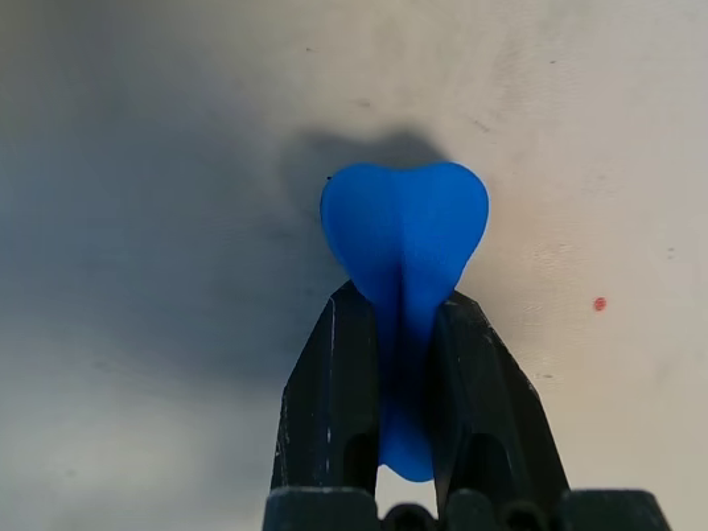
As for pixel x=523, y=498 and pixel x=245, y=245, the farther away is pixel x=245, y=245.
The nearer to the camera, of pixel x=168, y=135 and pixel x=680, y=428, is pixel x=168, y=135.
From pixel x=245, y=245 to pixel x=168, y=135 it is 1 inch.
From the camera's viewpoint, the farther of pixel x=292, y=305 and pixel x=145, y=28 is pixel x=292, y=305.
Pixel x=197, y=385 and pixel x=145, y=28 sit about 3 inches from each other.
